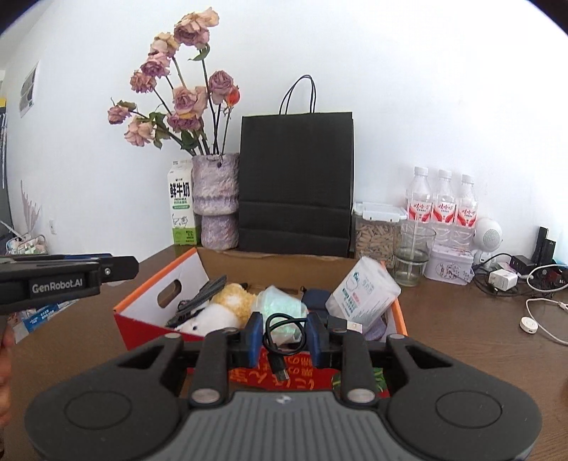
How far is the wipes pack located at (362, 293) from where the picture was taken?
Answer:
I'd say 29.2 centimeters.
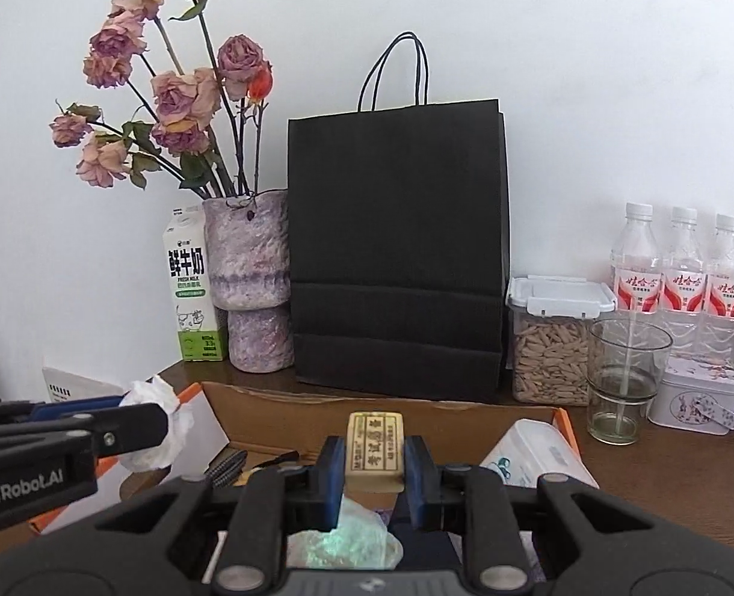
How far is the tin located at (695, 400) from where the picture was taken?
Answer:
I'd say 36.7 centimeters.
